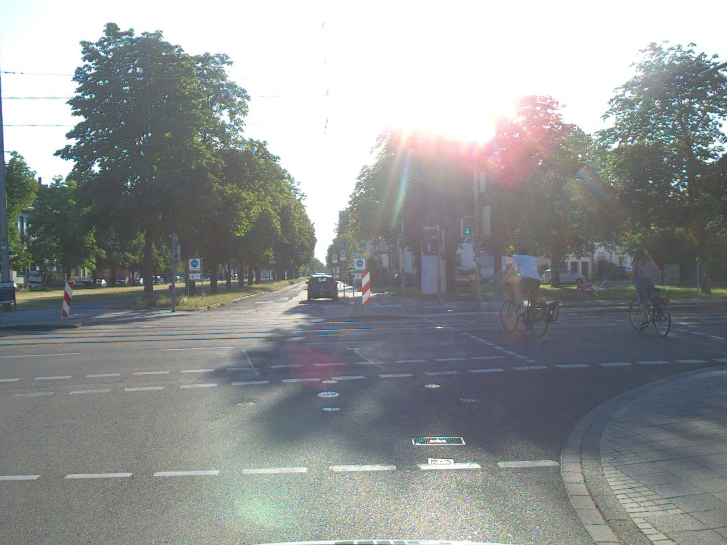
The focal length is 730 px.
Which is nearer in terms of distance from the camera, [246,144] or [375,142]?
[375,142]

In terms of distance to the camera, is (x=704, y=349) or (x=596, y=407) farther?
(x=704, y=349)

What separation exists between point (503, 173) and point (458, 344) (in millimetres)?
21290

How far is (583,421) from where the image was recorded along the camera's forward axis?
25.1 feet

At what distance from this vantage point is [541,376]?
1035 centimetres

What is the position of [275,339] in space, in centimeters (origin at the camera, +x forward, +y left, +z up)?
(1573, 189, -137)

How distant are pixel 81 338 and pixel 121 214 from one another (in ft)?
60.9

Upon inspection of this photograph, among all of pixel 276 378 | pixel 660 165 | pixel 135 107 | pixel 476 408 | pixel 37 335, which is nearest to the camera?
pixel 476 408

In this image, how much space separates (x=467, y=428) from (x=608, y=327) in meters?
10.6

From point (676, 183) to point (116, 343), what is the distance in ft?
83.7

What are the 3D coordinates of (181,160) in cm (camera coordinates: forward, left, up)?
(3762, 938, 551)

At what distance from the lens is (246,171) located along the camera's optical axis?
47.4 meters

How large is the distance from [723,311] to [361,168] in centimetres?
3749

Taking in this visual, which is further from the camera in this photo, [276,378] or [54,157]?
[54,157]

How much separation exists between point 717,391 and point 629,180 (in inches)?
1047

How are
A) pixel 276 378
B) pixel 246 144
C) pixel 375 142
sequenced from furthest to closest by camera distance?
pixel 246 144, pixel 375 142, pixel 276 378

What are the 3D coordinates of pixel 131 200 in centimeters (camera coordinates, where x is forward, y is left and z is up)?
(3405, 1081, 320)

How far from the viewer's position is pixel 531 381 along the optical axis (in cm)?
989

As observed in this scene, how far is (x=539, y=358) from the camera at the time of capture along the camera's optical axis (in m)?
12.1

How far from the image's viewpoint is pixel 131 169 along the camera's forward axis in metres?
34.4

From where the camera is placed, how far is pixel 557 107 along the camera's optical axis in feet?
111

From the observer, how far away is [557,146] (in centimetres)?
3255

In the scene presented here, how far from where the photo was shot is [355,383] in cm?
986
